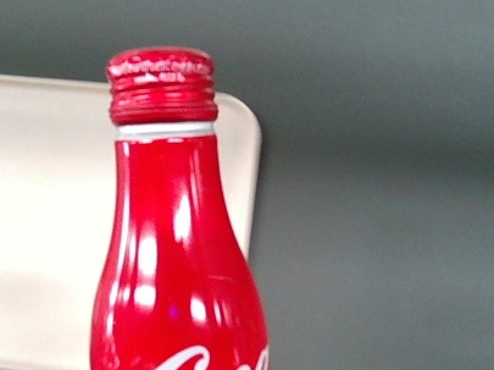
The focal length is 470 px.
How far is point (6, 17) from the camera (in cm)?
43.2
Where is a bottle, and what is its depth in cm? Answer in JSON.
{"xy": [178, 332], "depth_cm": 10.9}
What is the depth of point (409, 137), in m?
0.41
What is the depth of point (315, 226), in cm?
41.4
